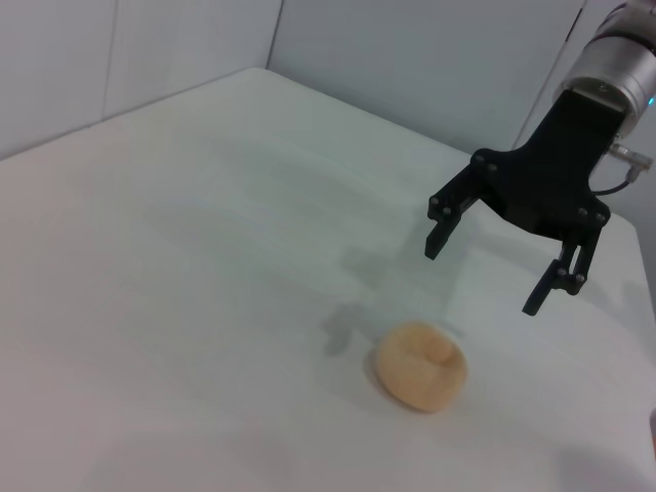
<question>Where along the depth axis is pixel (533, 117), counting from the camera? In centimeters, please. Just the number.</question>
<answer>85.4</answer>
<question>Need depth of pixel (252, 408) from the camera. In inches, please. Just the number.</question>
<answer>14.9</answer>
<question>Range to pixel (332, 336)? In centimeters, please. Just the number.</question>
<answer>45.8</answer>
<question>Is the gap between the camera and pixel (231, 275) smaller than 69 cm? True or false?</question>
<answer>True</answer>
